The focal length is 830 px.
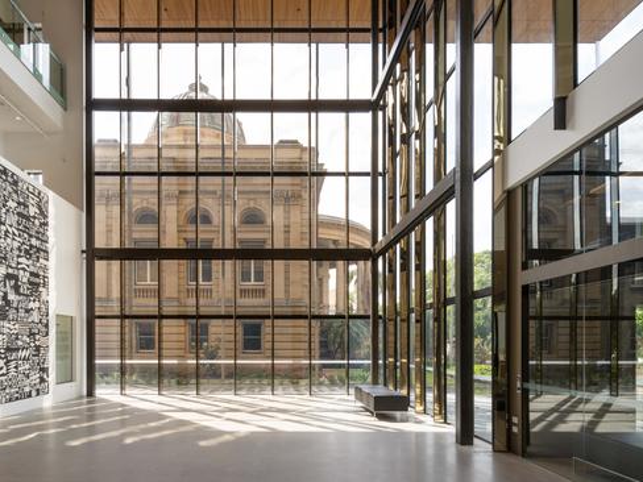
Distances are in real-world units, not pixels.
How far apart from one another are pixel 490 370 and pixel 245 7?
14.1m

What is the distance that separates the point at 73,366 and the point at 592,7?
15.9 m

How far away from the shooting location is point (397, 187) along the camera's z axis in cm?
1883

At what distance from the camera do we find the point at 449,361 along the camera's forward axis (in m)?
13.2

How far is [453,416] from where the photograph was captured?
13.7m

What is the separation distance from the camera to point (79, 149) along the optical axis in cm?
2099

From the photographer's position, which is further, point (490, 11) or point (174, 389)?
point (174, 389)

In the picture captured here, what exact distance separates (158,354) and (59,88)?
7.16 m

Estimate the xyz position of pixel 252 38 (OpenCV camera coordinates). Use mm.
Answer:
(-1850, -5407, 22056)

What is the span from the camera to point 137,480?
8.66 metres

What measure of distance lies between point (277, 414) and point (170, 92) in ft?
31.6

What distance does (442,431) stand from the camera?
42.5ft

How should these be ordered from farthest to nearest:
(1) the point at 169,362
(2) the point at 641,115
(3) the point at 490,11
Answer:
1. (1) the point at 169,362
2. (3) the point at 490,11
3. (2) the point at 641,115

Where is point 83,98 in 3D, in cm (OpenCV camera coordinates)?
(-613, -369, 2112)

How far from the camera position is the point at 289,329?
21312mm

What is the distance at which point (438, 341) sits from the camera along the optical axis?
546 inches

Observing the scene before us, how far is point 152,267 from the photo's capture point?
21.2 meters

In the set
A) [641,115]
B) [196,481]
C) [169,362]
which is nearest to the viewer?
[641,115]

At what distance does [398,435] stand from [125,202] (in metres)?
11.4

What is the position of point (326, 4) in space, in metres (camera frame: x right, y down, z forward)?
(0.12, -6.28, 21.99)

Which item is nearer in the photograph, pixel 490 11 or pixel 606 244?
pixel 606 244

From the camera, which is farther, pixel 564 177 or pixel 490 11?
pixel 490 11

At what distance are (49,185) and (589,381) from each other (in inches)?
634
